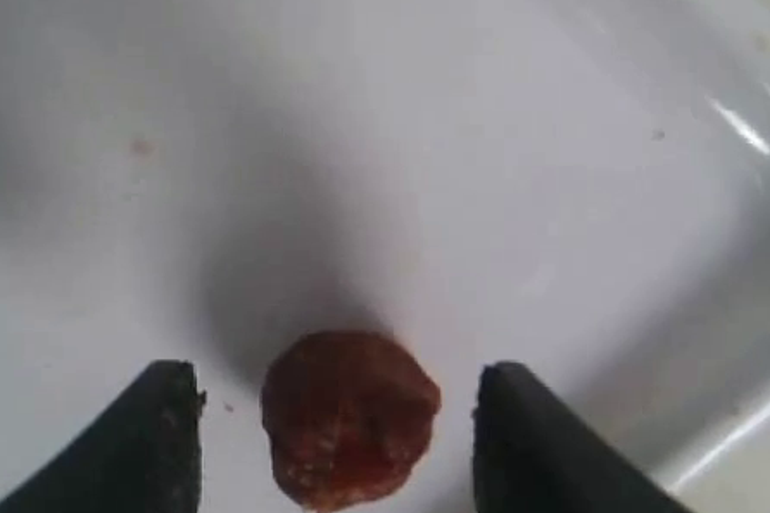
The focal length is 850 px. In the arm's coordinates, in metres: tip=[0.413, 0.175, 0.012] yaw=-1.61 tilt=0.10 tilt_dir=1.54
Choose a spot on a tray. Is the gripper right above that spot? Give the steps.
Tray: pixel (306, 66)
Going straight down, the gripper lands at: (342, 349)
Offset right in the picture: about -0.008 m
Offset up in the picture: about 0.044 m
Picture right, in the arm's axes = (cos(yaw), sin(yaw)) = (cos(-1.61), sin(-1.61)) = (-0.039, -0.999)
Picture up, in the arm's axes = (-sin(yaw), cos(yaw)) = (0.999, -0.039)
Move = offset right * picture right + offset up * picture up = -0.008 * (-0.039, -0.999) + 0.044 * (0.999, -0.039) = (0.044, 0.006) m
New position = tip + move = (0.413, 0.175) + (0.044, 0.006) = (0.457, 0.181) m
Distance to move = sqrt(0.044^2 + 0.006^2) = 0.044 m
Lined up (within 0.02 m)? 0.044 >= 0.02, so no
